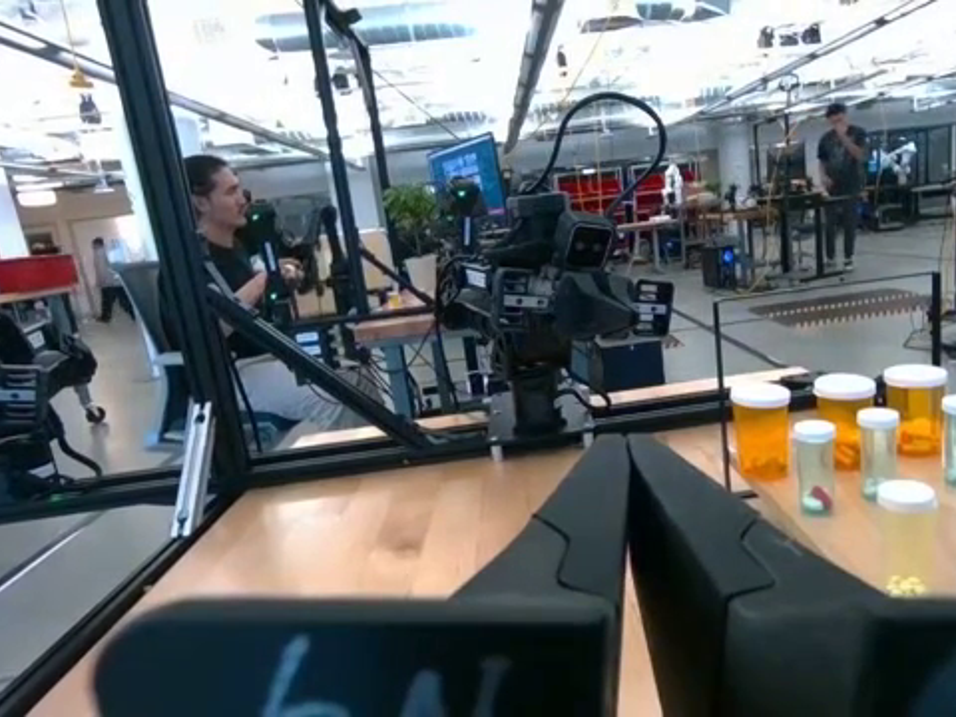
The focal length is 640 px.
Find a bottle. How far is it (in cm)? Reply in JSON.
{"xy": [877, 419], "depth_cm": 44.9}
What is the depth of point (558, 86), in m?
4.468
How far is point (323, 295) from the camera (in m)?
2.284
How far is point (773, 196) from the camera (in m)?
4.720
